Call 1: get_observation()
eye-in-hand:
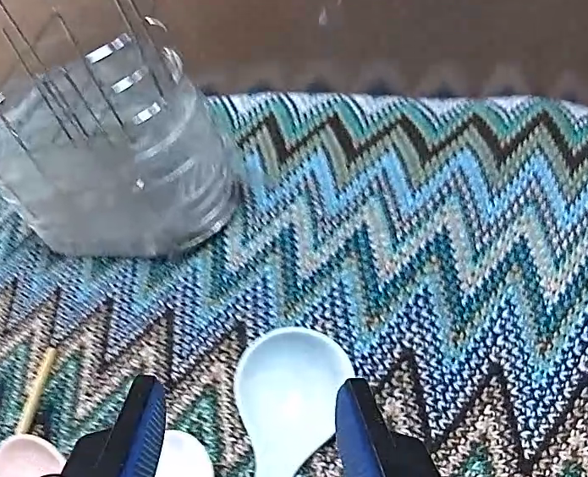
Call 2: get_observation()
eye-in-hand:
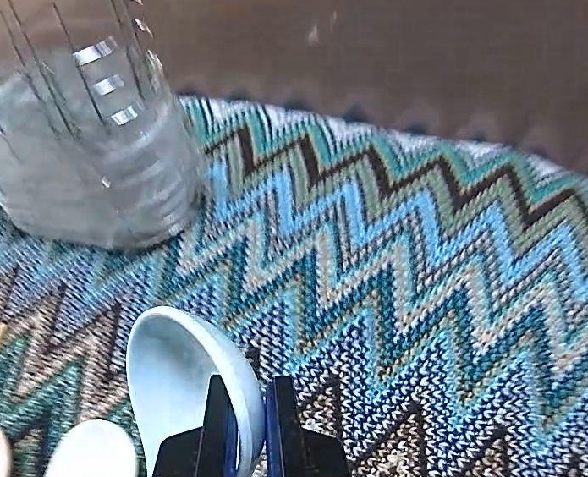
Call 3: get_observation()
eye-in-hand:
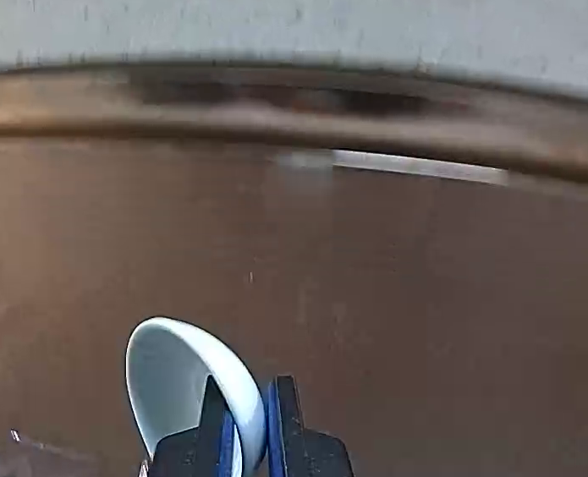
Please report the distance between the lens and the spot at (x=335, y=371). 23.4 centimeters
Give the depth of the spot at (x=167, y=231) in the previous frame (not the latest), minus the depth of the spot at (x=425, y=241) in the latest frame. 8.6 centimeters
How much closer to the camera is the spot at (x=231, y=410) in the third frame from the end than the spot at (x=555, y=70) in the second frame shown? 5.9 centimeters
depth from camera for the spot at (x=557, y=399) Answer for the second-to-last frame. 21.6 centimeters
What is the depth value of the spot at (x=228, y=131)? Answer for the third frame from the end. 35.8 centimeters
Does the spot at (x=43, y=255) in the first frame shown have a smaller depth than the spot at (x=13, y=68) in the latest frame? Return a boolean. false
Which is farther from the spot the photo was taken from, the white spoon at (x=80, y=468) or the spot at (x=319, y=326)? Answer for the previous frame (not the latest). the spot at (x=319, y=326)
